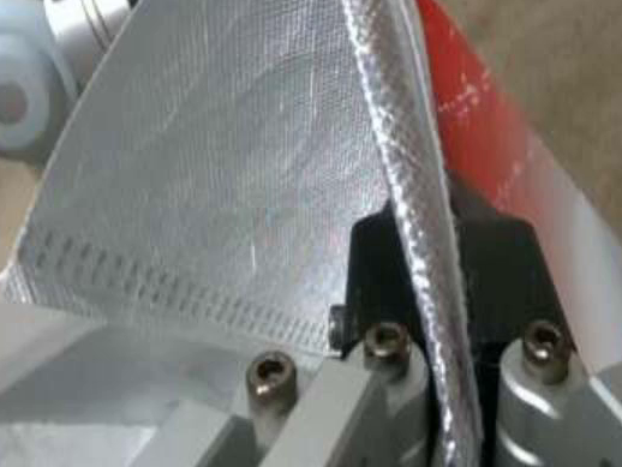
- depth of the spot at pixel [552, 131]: 34.6 in
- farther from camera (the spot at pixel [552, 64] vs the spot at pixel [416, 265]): the spot at pixel [552, 64]
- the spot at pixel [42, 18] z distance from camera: 16.6 in
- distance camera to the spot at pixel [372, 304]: 4.1 in
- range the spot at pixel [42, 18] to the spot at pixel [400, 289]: 15.5 in
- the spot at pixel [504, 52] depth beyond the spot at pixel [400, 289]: 36.8 in
